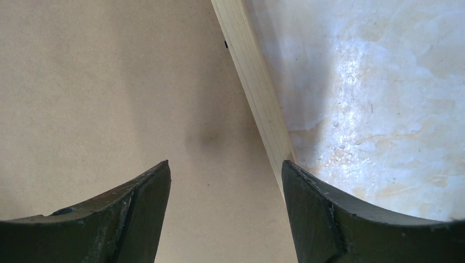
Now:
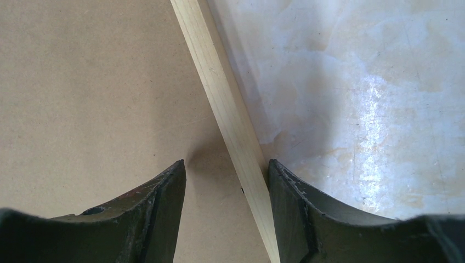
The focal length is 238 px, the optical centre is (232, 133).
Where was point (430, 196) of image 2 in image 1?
[454, 177]
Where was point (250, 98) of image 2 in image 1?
[296, 86]
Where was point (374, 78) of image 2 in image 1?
[422, 70]
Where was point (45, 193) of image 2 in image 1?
[60, 176]
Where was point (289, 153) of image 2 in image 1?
[330, 139]
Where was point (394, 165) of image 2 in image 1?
[427, 150]
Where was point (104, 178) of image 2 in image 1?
[130, 161]
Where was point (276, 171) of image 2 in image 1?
on the gripper
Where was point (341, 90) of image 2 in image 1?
[388, 81]
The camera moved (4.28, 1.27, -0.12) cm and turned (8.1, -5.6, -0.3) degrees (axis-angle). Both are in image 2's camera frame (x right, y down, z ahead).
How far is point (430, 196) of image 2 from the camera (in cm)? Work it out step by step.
Same point in image 1: (454, 177)
Lens distortion: small
Corrected for the turn = (454, 177) rotated by (-8.1, 5.6, 0.3) degrees = (512, 221)
Disparity in x = 512 − 430 = 82 px
Pixels from centre = 512 − 232 = 280 px
Depth = (focal length × move right − pixels from centre × move ahead) / disparity = (238 × 4.28 − 280 × (-0.12)) / 82 = (1018.64 − (-33.6)) / 82 = 1052.24 / 82 = 12.8 cm
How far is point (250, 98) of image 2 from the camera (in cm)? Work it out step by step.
Same point in image 1: (296, 86)
Lens distortion: small
Corrected for the turn = (296, 86) rotated by (-8.1, 5.6, 0.3) degrees = (320, 120)
Disparity in x = 320 − 250 = 70 px
Pixels from centre = 320 − 232 = 88 px
Depth = (focal length × move right − pixels from centre × move ahead) / disparity = (238 × 4.28 − 88 × (-0.12)) / 70 = (1018.64 − (-10.56)) / 70 = 1029.2 / 70 = 14.7 cm
